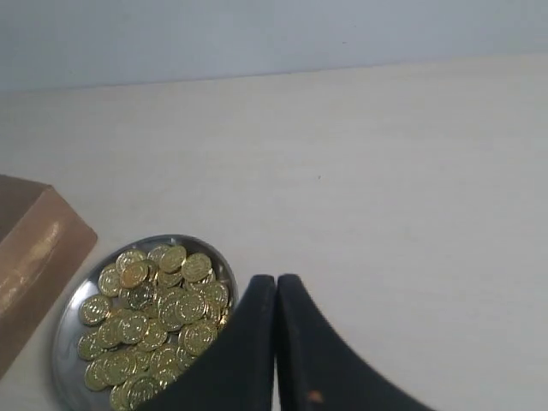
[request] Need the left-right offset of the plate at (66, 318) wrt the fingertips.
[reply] left: 0.219m
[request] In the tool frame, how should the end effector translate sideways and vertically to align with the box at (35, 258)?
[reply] left: 0.252m, down: 0.159m
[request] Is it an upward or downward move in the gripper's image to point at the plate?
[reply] down
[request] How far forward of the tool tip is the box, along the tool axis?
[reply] 0.307m
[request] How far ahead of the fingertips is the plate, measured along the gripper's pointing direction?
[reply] 0.283m
